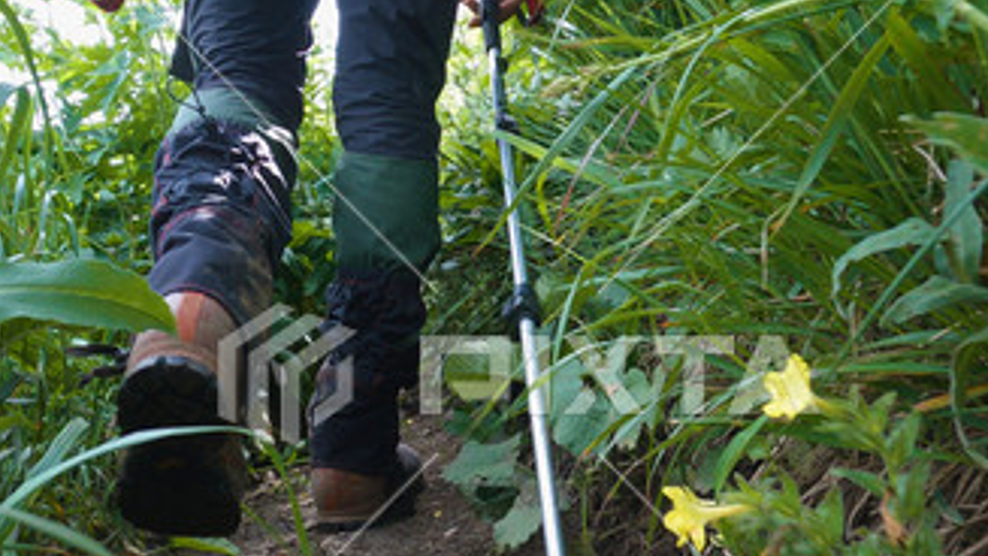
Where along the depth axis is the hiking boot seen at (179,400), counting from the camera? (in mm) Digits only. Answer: 1451
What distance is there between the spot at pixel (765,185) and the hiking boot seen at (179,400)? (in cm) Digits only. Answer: 57
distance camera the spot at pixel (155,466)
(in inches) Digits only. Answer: 58
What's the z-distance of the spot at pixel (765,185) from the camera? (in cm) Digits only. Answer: 131
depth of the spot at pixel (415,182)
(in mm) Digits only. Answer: 1742
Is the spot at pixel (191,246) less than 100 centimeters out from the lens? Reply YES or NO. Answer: NO
